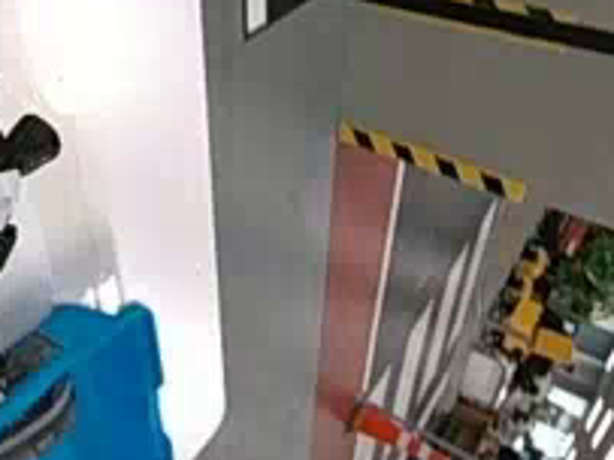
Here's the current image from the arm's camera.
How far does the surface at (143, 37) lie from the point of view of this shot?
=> Roughly 49.7 cm from the viewpoint.
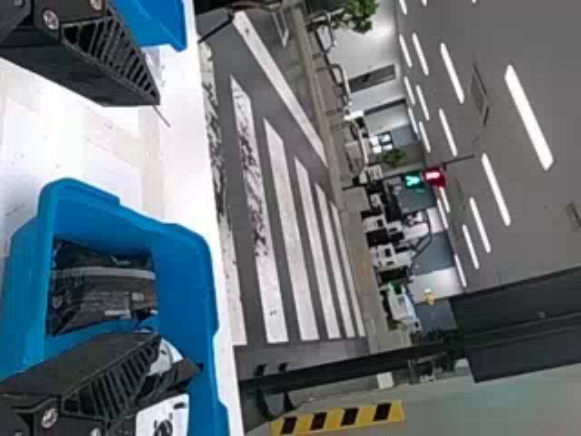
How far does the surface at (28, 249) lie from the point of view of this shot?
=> Roughly 30.6 cm from the viewpoint.
